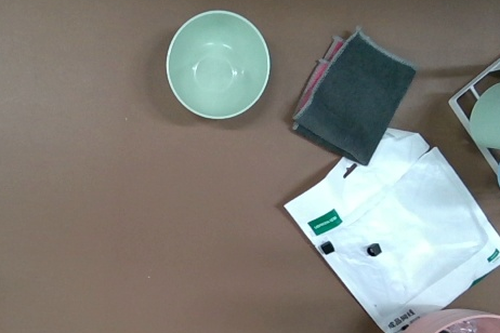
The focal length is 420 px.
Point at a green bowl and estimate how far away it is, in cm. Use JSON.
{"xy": [218, 64], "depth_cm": 52.2}
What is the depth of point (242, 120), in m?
0.547
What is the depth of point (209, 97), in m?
0.529
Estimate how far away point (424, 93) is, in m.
0.550
